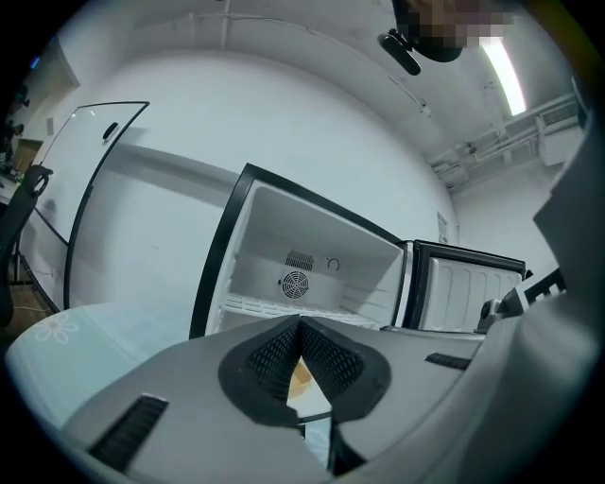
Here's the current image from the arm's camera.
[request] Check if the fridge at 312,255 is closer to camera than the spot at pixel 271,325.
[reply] No
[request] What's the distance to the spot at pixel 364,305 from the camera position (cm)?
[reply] The camera is 36.3cm from the spot at pixel 364,305.
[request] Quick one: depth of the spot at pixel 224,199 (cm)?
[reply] I'd estimate 74.3cm.
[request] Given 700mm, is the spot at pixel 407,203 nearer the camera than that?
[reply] No
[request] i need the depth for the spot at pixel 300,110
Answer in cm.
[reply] Looks like 88.1cm.
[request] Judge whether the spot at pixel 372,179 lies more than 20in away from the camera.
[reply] Yes
